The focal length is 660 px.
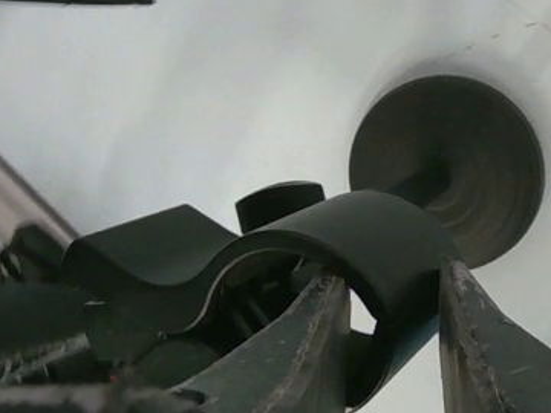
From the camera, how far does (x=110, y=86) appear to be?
18.73 inches

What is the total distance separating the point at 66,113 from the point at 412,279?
1.349 feet

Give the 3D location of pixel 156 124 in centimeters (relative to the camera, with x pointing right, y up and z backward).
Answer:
(-7.7, 5.5, -46.1)

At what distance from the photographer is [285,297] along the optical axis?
6.59 inches

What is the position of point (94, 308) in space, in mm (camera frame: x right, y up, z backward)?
(-48, -28, -191)

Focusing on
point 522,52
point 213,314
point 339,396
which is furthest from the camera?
point 522,52

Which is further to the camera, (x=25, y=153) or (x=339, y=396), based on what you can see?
(x=25, y=153)

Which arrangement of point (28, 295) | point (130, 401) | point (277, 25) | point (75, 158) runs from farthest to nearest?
1. point (75, 158)
2. point (277, 25)
3. point (28, 295)
4. point (130, 401)

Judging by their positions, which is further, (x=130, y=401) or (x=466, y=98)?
(x=466, y=98)

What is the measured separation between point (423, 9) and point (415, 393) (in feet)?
0.748

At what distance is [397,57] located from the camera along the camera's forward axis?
0.366m

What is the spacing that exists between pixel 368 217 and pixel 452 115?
0.703 feet

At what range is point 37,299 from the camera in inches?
8.33

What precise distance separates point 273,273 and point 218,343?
22mm

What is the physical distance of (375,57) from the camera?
1.222 ft

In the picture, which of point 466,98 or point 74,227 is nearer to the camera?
point 466,98

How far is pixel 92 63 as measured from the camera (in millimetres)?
480

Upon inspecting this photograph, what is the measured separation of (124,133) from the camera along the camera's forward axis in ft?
1.564

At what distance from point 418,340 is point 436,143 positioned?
0.226 m

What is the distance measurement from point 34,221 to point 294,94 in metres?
0.244

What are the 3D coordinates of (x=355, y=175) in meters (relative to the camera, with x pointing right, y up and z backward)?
(0.048, 0.018, -0.382)

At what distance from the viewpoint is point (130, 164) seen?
0.479m

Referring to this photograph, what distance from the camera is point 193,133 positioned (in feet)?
1.466
